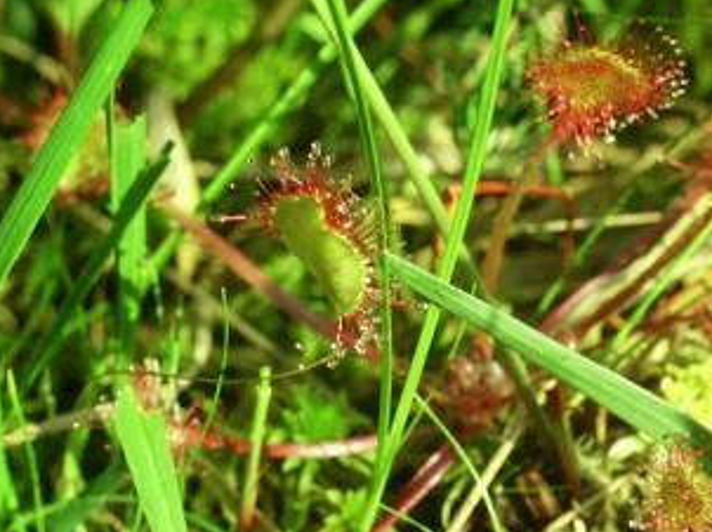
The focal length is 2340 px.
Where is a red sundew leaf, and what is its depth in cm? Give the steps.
Position in the image: (604, 83)
Opposite edges: (541, 100), (684, 62)
Apparent size = √((684 − 541)² + (100 − 62)²) = 148 px
Real size ≈ 1.0 cm
Depth = focal length × real size / apparent size = 2340 × 1.0 / 148 = 15.8 cm
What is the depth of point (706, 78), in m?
0.220
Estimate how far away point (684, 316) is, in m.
0.185
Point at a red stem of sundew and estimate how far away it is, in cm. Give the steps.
Position in the image: (293, 448)
Opposite edges: (201, 446), (376, 448)
Apparent size = √((376 − 201)² + (448 − 446)²) = 175 px
Real size ≈ 1.3 cm
Depth = focal length × real size / apparent size = 2340 × 1.3 / 175 = 17.4 cm
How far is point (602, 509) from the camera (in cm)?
17.9
